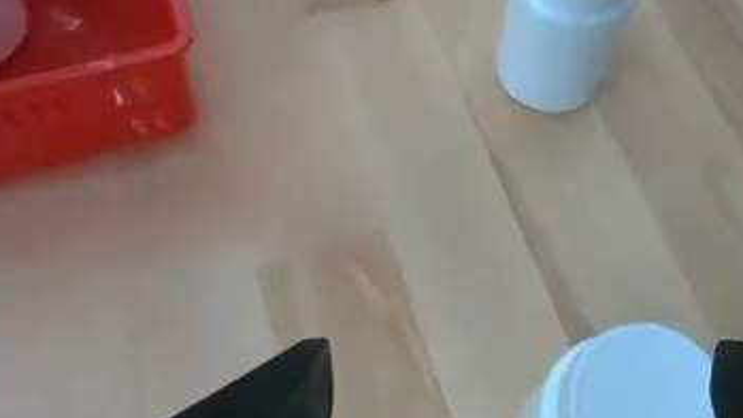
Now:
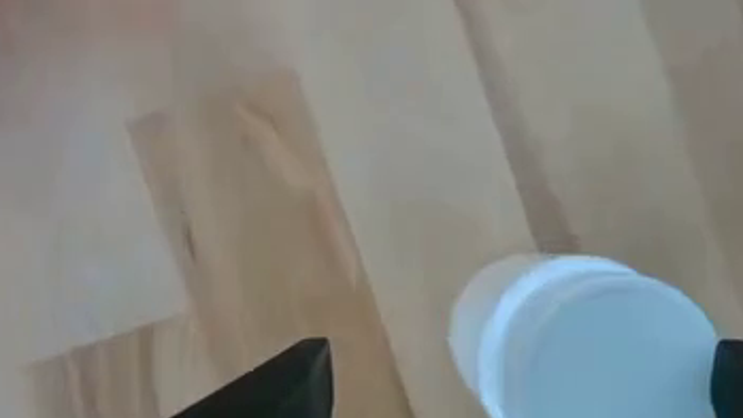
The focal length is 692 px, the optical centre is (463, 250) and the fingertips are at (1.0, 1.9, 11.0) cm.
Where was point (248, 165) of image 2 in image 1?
[347, 298]
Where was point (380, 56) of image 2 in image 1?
[446, 220]
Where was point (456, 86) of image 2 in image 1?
[504, 239]
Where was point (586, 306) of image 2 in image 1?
[609, 348]
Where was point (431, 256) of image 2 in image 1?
[491, 365]
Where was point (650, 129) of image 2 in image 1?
[654, 267]
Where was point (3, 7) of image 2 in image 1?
[176, 196]
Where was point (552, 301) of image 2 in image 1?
[583, 354]
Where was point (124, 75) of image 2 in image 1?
[257, 238]
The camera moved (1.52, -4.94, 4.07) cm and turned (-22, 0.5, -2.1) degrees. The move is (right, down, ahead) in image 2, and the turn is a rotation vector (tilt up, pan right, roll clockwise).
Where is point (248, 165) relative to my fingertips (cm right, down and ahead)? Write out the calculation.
In image 1: (347, 298)
Lens distortion: small
Without the rotation = (347, 298) rotated by (22, -0.5, 2.1) degrees = (338, 20)
Disparity in y = 20 - 165 = -145 px
Pixels from centre = 20 - 250 = -230 px
Depth = (focal length * move down - pixels from centre * move ahead) / disparity = (692 * (-4.94) - (-230) * 4.07) / (-145) = (-3418.48 - (-936.1)) / (-145) = -2482.38 / (-145) = 17.1 cm
Right of the camera = (x - centre x) * depth / focal length = (248 - 463) * 17.1 / 692 = -5.3 cm
Down from the camera = (y - centre y) * depth / focal length = (165 - 250) * 17.1 / 692 = -2.1 cm
Offset = (right, down, depth) - fingertips = (-5.3, -2.1, 17.1) - (1.0, 1.9, 11.0) = (-6.3, -4.0, 6.1) cm
Between the fingers? no
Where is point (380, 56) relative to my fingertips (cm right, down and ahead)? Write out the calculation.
In image 1: (446, 220)
Lens distortion: small
Without the rotation = (446, 220) rotated by (22, -0.5, 2.1) degrees = (444, -66)
Disparity in y = -66 - 56 = -122 px
Pixels from centre = -66 - 250 = -316 px
Depth = (focal length * move down - pixels from centre * move ahead) / disparity = (692 * (-4.94) - (-316) * 4.07) / (-122) = (-3418.48 - (-1286.12)) / (-122) = -2132.36 / (-122) = 17.5 cm
Right of the camera = (x - centre x) * depth / focal length = (380 - 463) * 17.5 / 692 = -2.1 cm
Down from the camera = (y - centre y) * depth / focal length = (56 - 250) * 17.5 / 692 = -4.9 cm
Offset = (right, down, depth) - fingertips = (-2.1, -4.9, 17.5) - (1.0, 1.9, 11.0) = (-3.1, -6.8, 6.5) cm
Between the fingers? no
